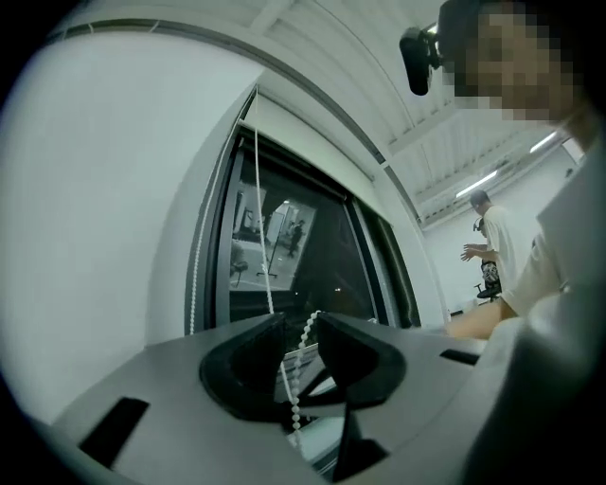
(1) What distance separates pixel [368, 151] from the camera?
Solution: 119.6cm from the camera.
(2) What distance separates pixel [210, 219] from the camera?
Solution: 27.5cm from the camera.
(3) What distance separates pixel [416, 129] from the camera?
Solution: 108.4cm from the camera.
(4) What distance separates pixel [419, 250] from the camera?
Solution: 102.7cm from the camera.
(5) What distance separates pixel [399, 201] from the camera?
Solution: 122.3cm from the camera.
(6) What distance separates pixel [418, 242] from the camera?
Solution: 104.9cm from the camera.
